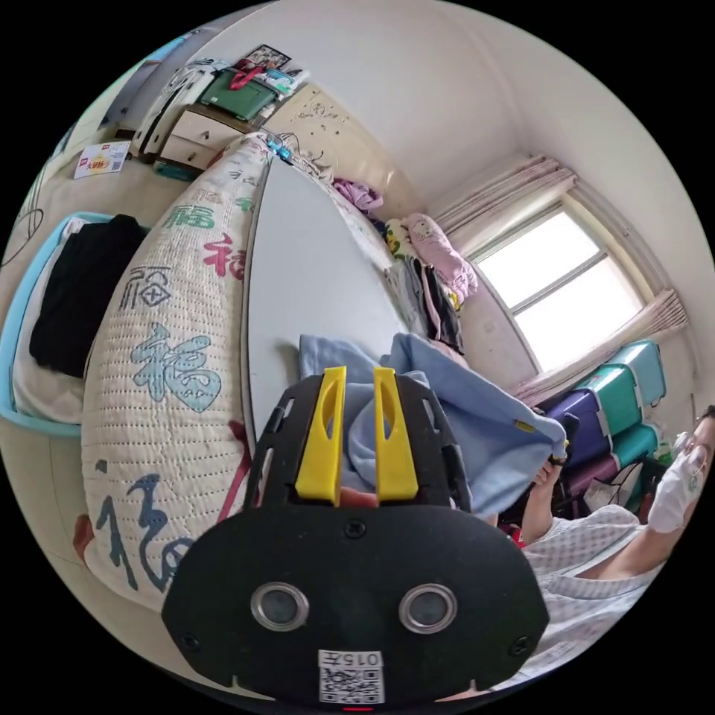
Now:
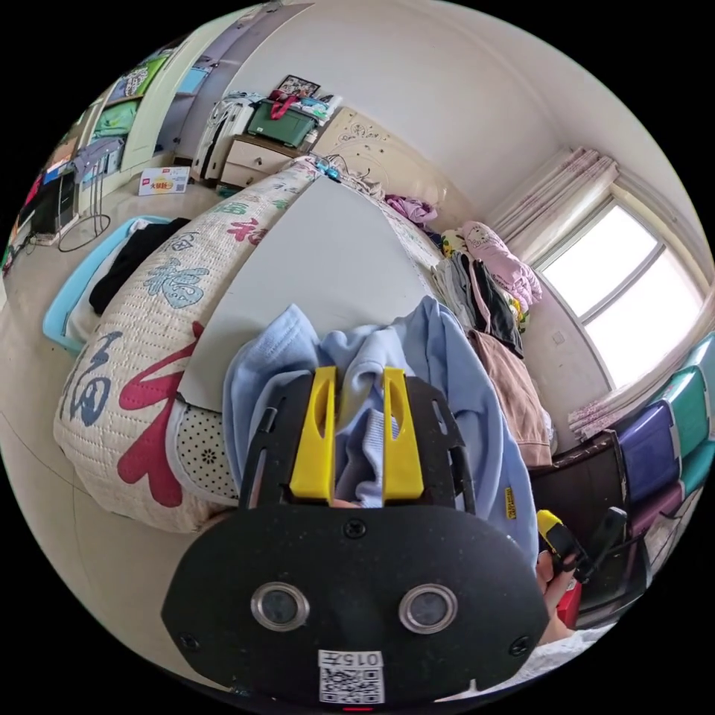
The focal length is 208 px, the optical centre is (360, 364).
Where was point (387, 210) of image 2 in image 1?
[336, 197]
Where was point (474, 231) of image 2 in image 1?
[419, 224]
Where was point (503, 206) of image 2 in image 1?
[448, 199]
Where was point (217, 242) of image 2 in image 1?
[198, 284]
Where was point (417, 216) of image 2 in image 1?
[363, 203]
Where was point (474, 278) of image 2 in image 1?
[426, 284]
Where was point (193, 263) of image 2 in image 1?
[184, 329]
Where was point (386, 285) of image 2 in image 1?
[362, 310]
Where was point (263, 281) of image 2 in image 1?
[276, 345]
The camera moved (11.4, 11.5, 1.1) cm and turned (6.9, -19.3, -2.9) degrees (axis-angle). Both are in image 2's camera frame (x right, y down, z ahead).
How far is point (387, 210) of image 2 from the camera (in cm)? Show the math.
Match in image 1: (336, 197)
Lens distortion: too large to triangulate
Depth ≈ 135.2 cm
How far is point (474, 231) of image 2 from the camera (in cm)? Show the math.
Match in image 1: (419, 224)
Lens distortion: too large to triangulate
Depth ≈ 137.8 cm
